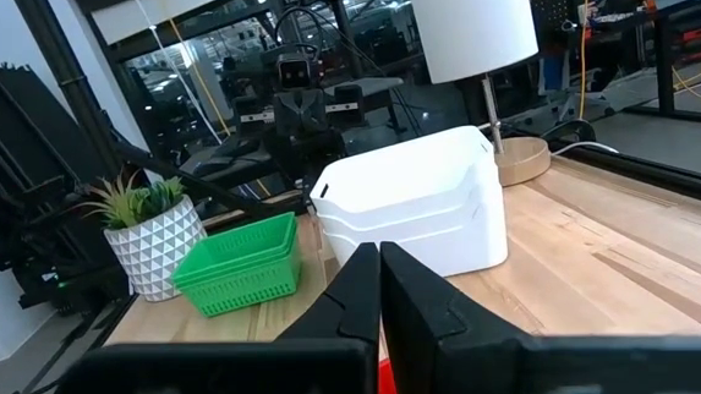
Question: please estimate depth for pixel x=634, y=284
(Unit: mm) Digits only.
Answer: 340

Question: please estimate depth for pixel x=425, y=294
(Unit: mm) Digits only.
Answer: 75

Question: please estimate depth for pixel x=220, y=156
(Unit: mm) Digits only.
Answer: 1223

Question: please estimate depth for pixel x=204, y=67
(Unit: mm) Digits only.
Answer: 3535

